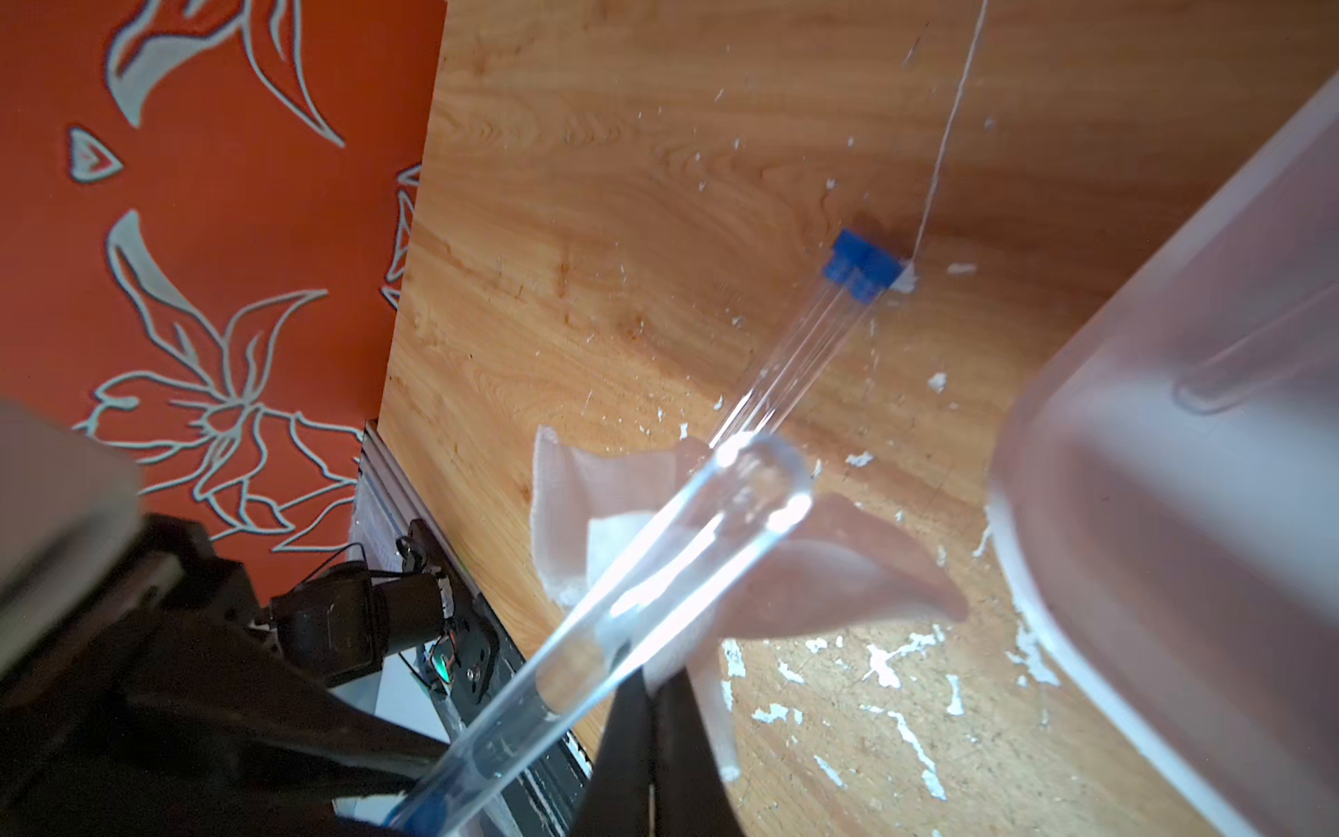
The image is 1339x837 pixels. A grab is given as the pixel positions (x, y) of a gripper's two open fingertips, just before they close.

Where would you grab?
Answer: [[829, 313], [898, 223]]

